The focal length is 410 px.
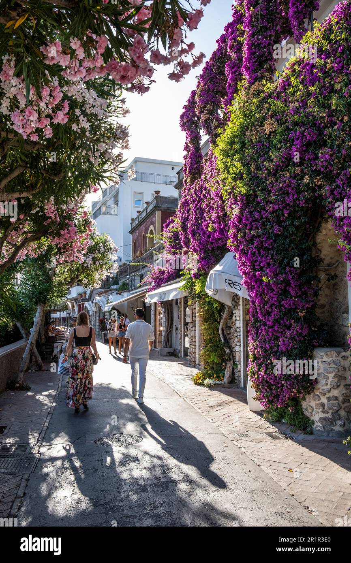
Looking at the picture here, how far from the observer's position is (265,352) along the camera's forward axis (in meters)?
7.36

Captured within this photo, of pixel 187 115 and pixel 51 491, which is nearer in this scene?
pixel 51 491

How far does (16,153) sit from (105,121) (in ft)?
5.37

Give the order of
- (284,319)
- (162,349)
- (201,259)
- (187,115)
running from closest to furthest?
(284,319)
(201,259)
(187,115)
(162,349)

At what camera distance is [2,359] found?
383 inches

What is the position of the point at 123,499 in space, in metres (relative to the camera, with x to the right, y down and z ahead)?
(-0.52, 2.20, 4.17)

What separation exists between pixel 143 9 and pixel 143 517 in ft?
14.0

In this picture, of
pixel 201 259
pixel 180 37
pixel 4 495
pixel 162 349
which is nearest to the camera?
pixel 180 37

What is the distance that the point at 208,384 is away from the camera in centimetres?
1081

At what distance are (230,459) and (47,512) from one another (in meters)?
2.45

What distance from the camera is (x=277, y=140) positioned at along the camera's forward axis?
6.99 m

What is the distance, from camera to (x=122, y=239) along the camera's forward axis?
41500 millimetres

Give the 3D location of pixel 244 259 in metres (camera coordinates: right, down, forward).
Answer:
(1.29, -0.42, 7.71)

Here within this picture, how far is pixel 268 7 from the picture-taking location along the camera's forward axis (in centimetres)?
833

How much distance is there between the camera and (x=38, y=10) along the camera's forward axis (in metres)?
2.88

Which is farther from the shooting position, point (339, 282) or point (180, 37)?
point (339, 282)

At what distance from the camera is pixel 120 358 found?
1845 cm

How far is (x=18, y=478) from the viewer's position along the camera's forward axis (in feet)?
15.8

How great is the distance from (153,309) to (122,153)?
18689 millimetres

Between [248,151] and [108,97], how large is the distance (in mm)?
2774

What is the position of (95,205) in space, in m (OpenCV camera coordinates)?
(-10.58, -10.00, 54.34)

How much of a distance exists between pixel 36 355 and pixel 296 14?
39.0 feet

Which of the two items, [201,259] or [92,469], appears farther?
[201,259]
